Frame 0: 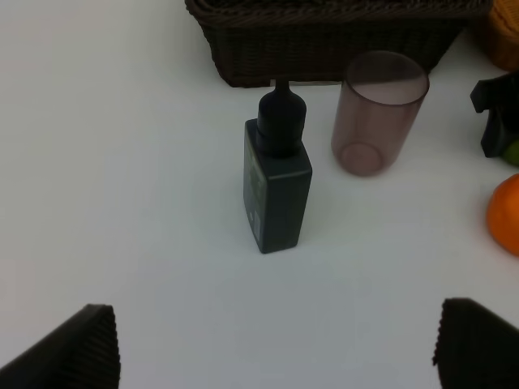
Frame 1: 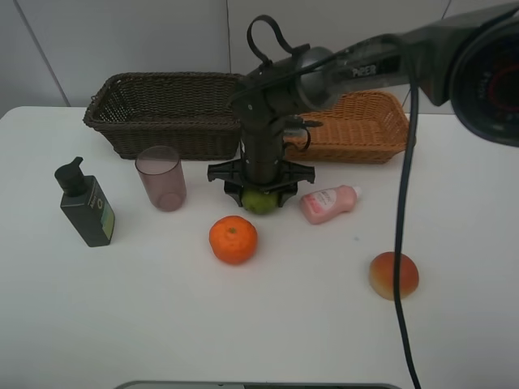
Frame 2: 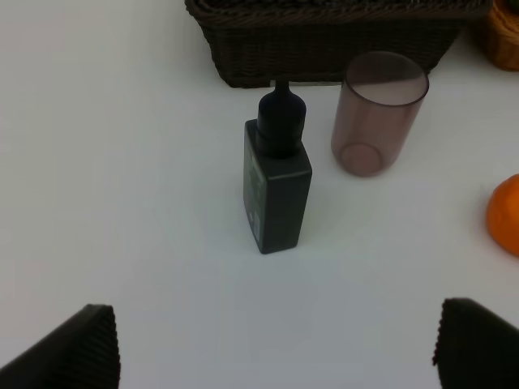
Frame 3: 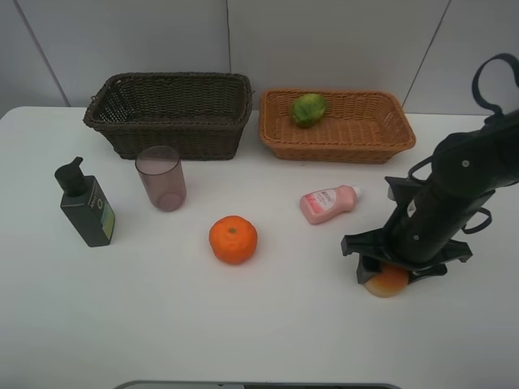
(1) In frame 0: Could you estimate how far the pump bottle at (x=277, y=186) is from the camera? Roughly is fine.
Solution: Roughly 34 cm.
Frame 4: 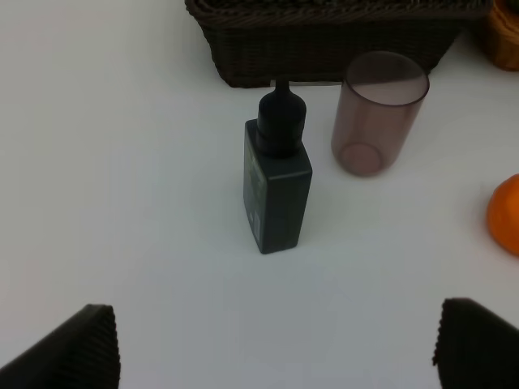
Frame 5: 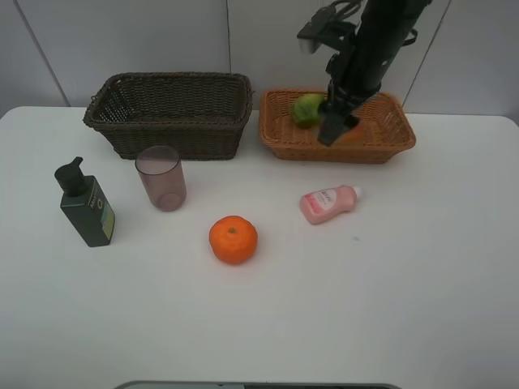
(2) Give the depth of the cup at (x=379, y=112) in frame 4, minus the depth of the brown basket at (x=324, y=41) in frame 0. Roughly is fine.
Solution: -9 cm.
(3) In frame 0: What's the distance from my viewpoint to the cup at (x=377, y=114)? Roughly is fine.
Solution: Roughly 39 cm.
